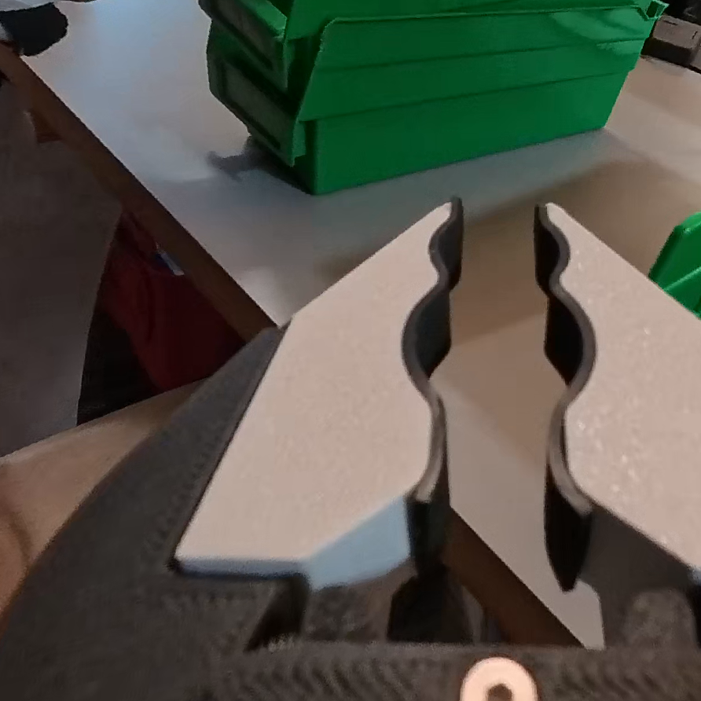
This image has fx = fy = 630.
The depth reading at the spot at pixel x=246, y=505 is 0.077 m.
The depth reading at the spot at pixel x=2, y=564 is 0.310 m.
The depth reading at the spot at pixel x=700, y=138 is 0.468 m.
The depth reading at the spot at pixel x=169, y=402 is 0.417 m.
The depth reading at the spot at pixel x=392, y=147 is 0.357 m.
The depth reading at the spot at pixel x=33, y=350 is 0.850 m.
